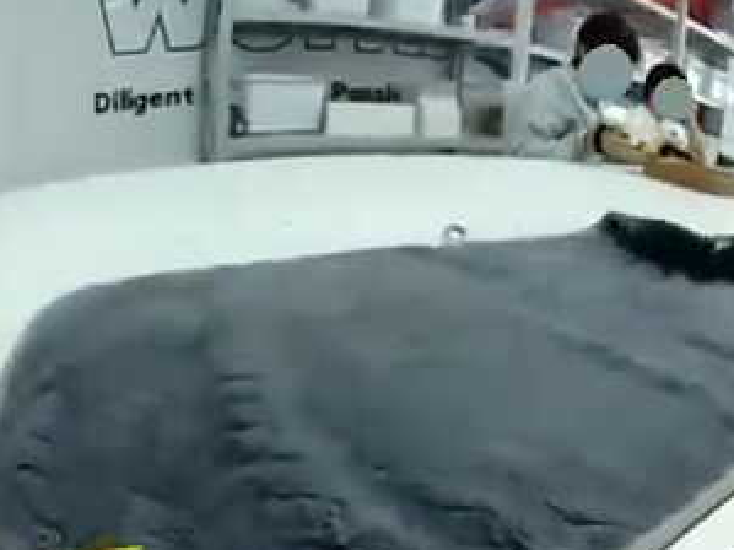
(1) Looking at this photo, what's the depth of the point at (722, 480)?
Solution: 16.2 cm, roughly.
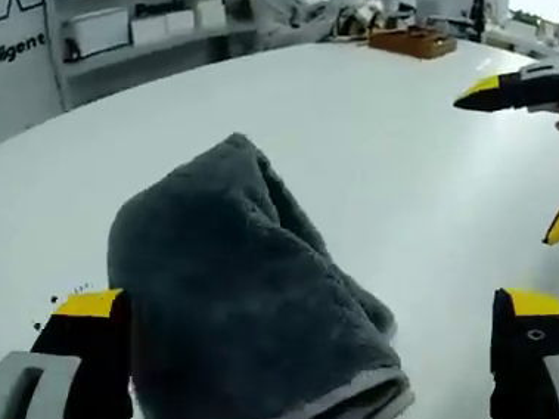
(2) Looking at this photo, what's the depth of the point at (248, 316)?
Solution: 12.6 cm, roughly.
